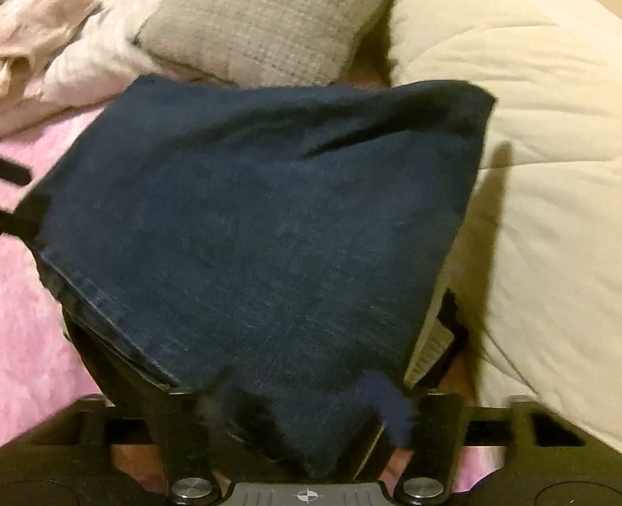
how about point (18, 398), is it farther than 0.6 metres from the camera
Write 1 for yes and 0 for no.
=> 0
